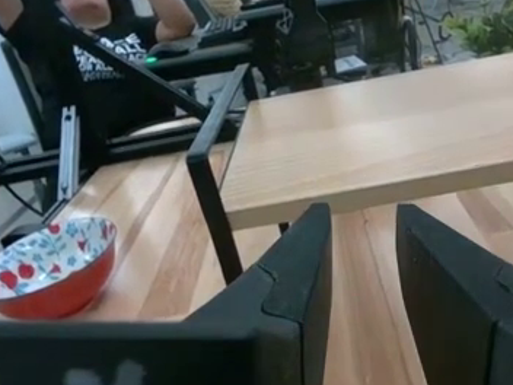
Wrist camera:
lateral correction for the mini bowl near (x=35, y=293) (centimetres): left: 23.9
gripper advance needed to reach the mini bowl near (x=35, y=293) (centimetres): 21.3
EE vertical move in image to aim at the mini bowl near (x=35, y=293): down
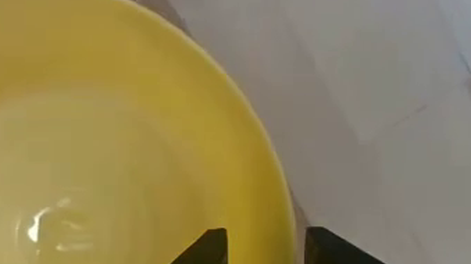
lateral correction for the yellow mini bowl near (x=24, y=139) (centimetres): left: 6.8
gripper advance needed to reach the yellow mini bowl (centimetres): 2.4
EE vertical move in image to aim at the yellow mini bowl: up
